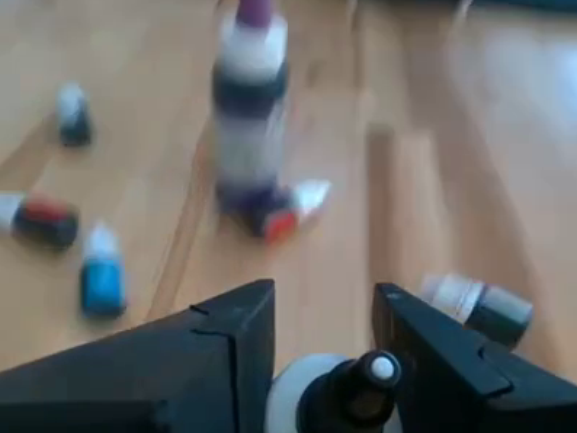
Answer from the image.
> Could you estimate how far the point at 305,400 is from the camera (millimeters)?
82 mm
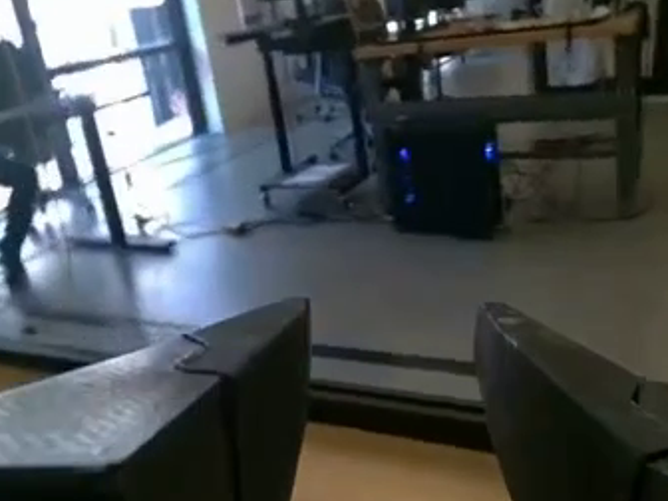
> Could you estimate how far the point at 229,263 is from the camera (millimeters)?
2975 mm
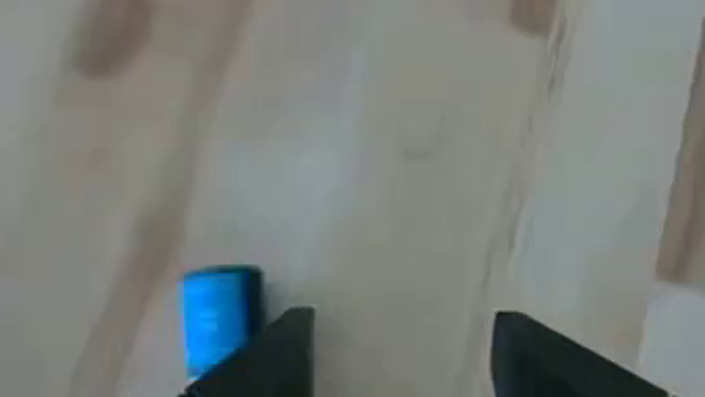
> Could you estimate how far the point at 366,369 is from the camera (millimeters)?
166 mm
